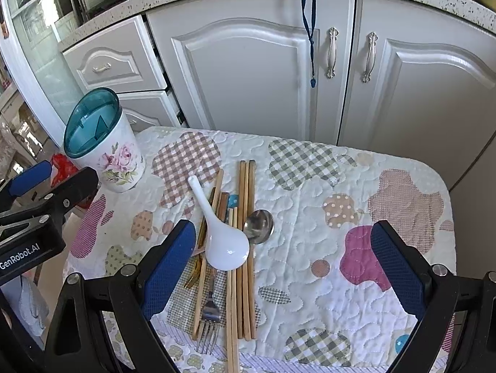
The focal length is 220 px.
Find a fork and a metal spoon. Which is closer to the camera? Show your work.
Fork: at (210, 313), depth ~ 20.0 cm
Metal spoon: at (258, 225), depth ~ 23.9 cm
Comparison: 20.0 < 23.9
Answer: fork
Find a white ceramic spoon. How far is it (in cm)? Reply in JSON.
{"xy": [226, 243], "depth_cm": 23.7}
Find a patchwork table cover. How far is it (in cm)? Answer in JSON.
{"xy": [328, 310], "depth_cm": 20.0}
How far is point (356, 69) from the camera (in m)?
0.396
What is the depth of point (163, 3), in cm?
31.6
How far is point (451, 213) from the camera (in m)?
0.251
